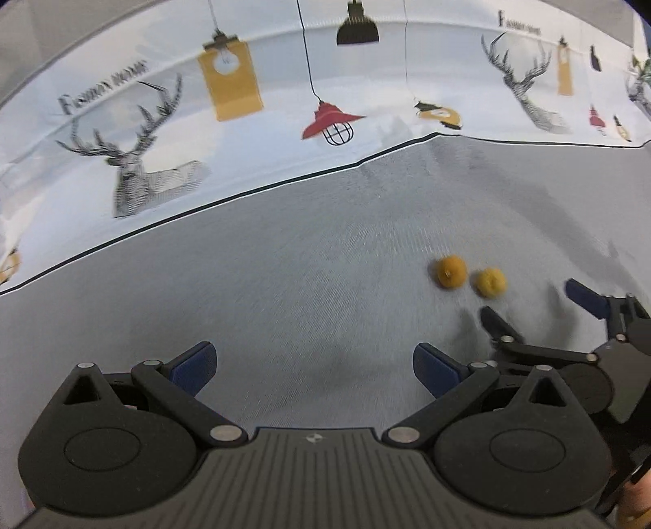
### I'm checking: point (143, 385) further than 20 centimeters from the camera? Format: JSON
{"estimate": false}

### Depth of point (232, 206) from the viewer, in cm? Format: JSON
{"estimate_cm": 27.5}

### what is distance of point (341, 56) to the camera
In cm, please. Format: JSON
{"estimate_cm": 30.6}

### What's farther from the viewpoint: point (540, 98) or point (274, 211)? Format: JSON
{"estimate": "point (540, 98)"}

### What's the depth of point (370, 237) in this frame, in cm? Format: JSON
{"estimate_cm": 25.3}

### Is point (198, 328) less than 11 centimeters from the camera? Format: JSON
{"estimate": false}

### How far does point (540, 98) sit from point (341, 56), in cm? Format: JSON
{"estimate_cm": 37.5}

